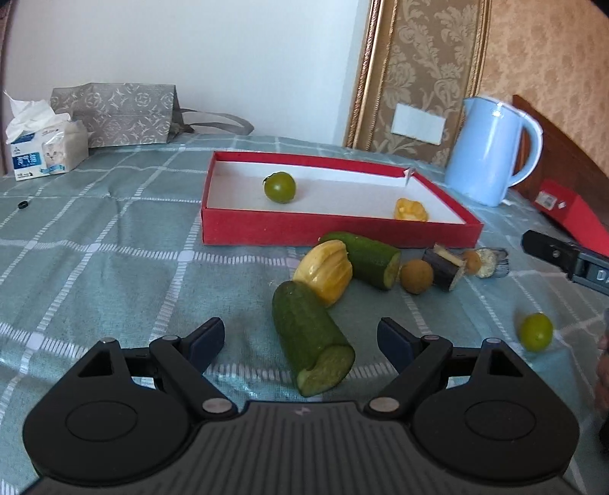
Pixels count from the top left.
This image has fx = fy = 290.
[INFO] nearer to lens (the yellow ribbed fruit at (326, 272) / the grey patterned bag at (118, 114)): yellow ribbed fruit
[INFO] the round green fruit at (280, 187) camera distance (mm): 301
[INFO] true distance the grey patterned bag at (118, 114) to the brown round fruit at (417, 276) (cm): 56.1
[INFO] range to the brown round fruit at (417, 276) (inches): 8.5
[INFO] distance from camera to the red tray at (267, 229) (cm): 23.2
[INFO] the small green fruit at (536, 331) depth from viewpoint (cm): 17.0
